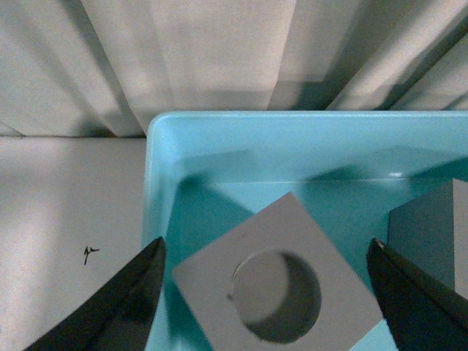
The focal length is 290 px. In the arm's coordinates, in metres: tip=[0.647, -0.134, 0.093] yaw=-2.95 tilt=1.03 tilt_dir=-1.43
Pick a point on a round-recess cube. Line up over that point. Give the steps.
Round-recess cube: at (293, 227)
Going straight down, the gripper lands at: (235, 280)
Error right in the image ~ 0.035 m
Error up in the image ~ 0.033 m
Image right, in the arm's axes = (cos(yaw), sin(yaw)) = (cos(-2.95), sin(-2.95)) = (-0.982, -0.190)
Image up, in the arm's axes = (-sin(yaw), cos(yaw)) = (0.190, -0.982)
Move = error right * image right + error up * image up = 0.035 * (-0.982, -0.190) + 0.033 * (0.190, -0.982) = (-0.028, -0.039) m
Goal = tip + move = (0.647, -0.134) + (-0.028, -0.039) = (0.619, -0.173) m
Distance to move = sqrt((-0.028)**2 + (-0.039)**2) = 0.048 m
Lined up already (within 0.02 m)? 0.048 >= 0.02, so no
